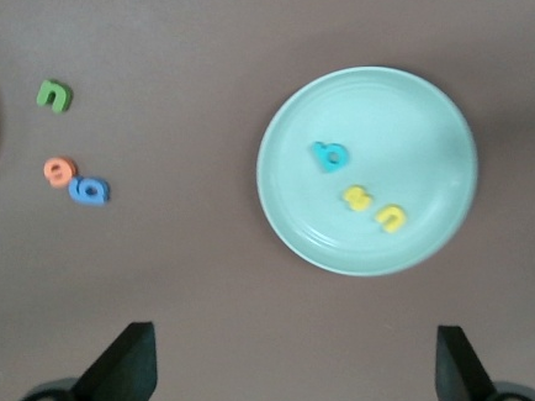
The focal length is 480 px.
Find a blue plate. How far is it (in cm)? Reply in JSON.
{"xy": [369, 157], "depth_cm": 45.1}
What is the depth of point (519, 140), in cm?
45.9
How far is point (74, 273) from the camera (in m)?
0.477
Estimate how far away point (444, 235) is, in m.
0.456
